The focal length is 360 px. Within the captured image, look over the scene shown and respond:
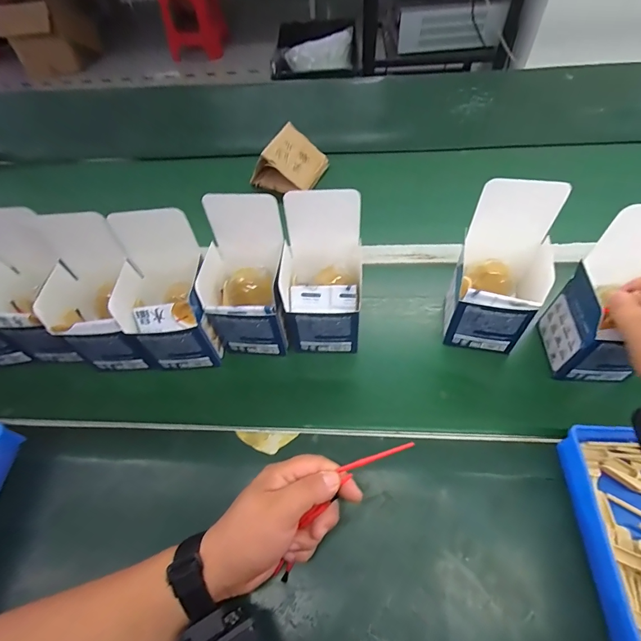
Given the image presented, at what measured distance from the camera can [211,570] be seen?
283 millimetres

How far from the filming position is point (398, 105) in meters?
0.788

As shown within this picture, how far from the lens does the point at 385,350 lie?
0.487 metres

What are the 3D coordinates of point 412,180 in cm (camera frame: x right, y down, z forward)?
(20.0, -30.2, 78.8)

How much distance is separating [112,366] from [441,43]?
2065 mm

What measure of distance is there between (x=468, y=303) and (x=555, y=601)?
0.276m

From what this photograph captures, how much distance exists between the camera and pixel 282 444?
407 mm

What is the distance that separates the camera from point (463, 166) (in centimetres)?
77.4

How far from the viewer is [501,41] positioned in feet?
5.636

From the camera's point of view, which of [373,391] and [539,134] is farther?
[539,134]

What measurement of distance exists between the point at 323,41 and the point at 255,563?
270.1 cm

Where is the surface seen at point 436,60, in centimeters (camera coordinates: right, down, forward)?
(58.4, -131.5, 184.5)

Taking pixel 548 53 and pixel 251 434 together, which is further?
pixel 548 53

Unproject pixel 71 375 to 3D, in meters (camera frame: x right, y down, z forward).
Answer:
(-0.327, 0.072, 0.480)

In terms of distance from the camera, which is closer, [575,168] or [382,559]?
[382,559]

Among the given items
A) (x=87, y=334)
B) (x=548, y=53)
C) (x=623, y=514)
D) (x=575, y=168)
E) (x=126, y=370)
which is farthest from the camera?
(x=548, y=53)

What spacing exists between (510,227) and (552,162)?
0.474 meters

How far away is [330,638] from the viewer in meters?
0.313

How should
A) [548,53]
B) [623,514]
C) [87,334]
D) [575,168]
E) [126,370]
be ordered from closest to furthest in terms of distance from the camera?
1. [623,514]
2. [87,334]
3. [126,370]
4. [575,168]
5. [548,53]

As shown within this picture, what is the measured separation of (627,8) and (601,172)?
1.477 m

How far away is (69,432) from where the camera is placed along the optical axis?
1.352ft

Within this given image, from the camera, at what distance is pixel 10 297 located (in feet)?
1.469

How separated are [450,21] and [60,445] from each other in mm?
2153
